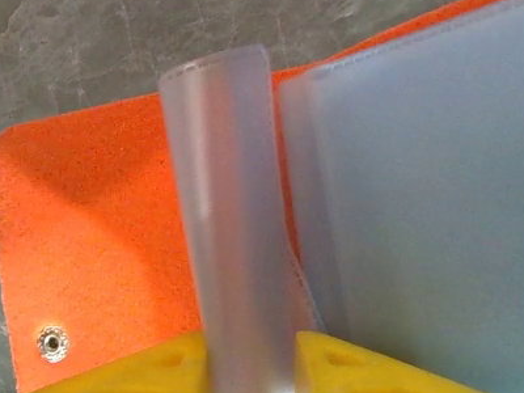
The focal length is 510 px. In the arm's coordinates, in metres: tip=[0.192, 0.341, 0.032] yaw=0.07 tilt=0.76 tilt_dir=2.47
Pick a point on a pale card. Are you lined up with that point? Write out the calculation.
Pale card: at (223, 195)
Where the gripper would land if lowered vertically: (257, 357)
Gap right in the image ≈ 0.003 m
Gap up in the image ≈ 0.030 m
Image right, in the arm's axes = (cos(yaw), sin(yaw)) = (cos(0.07), sin(0.07)) = (0.998, 0.070)
Image up, in the arm's axes = (-sin(yaw), cos(yaw)) = (-0.070, 0.998)
Move = gap right × image right + gap up × image up = 0.003 × (0.998, 0.070) + 0.030 × (-0.070, 0.998) = (0.001, 0.030) m
Target = tip + move = (0.192, 0.341) + (0.001, 0.030) = (0.193, 0.371) m
Length of the move = √(0.001² + 0.030²) = 0.030 m
Lined up (within 0.02 m)? 0.030 ≥ 0.02, so no
